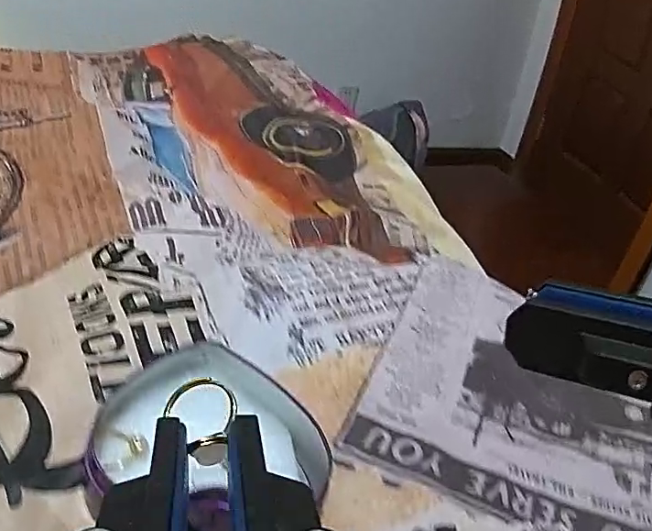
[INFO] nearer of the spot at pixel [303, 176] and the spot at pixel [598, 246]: The spot at pixel [303, 176]
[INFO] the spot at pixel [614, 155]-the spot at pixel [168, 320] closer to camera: The spot at pixel [168, 320]
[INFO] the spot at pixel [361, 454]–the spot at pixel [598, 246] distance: 197.1 centimetres
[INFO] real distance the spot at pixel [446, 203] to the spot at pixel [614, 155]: 67.4 centimetres
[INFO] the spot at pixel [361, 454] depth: 27.0 centimetres
